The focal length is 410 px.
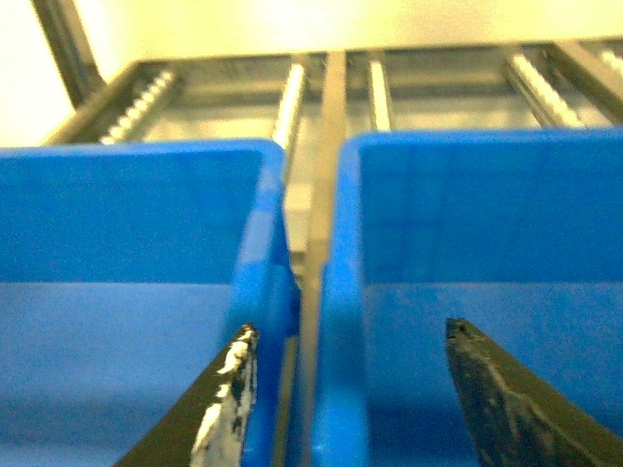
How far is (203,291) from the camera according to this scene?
403 millimetres

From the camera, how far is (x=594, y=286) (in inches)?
14.67

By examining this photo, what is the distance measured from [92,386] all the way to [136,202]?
165 mm

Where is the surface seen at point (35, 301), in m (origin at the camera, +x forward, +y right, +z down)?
(0.415, -0.282, 0.070)

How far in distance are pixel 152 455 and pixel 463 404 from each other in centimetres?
6.5

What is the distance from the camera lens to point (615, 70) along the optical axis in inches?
30.63

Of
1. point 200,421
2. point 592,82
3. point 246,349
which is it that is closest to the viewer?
point 200,421

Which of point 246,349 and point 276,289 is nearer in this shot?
point 246,349

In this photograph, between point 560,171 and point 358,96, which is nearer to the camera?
point 560,171

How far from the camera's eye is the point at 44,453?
0.313 meters

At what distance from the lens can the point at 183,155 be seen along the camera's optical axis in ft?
1.003

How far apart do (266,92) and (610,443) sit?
0.894m

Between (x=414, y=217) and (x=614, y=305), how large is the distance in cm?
20.9

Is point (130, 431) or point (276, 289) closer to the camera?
point (276, 289)

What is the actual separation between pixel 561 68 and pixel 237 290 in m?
0.863

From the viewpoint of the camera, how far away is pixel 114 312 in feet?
1.303

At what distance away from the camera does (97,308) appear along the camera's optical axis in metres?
0.402

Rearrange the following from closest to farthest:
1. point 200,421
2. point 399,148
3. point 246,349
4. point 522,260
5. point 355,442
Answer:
point 200,421 → point 246,349 → point 355,442 → point 399,148 → point 522,260

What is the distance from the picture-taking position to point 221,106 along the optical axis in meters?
0.897

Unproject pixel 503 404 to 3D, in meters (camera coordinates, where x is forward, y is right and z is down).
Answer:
(0.073, 0.036, 0.032)

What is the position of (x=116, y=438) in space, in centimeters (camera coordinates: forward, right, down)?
(31.6, -15.4, 16.2)

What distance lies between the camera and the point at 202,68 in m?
0.908

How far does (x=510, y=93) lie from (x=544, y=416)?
93.8cm
